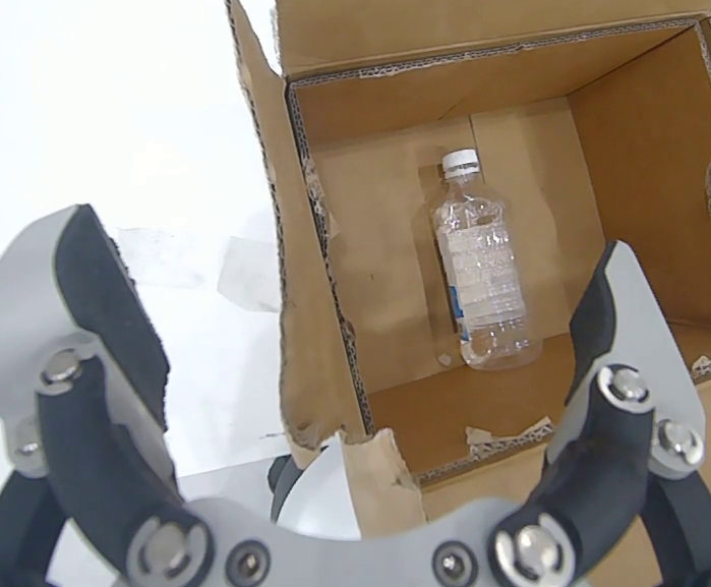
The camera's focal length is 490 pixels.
- Camera-wise, pixel (386,383) or pixel (667,472), which is closer?
= pixel (667,472)
- How far off is pixel (600,501) from whoever took this picture, in millimetres?
= 73
- Please determine how far apart pixel (417,564) and pixel (238,298) are. Report lengths in millimetres.
= 361
- Estimate the camera's range to pixel (363,32). Report lengths in millimetres.
= 239
- What is the distance between the camera and pixel (238,298), in millimetres?
= 412
- How far is pixel (671,400) from where the picture was taken, in millimetres?
= 90
- Let me know the depth of pixel (417,564). Report lengths in millimetres.
= 68
- Calculate the distance from pixel (600,501) to pixel (386,383). Report lengths in millimetres.
= 367
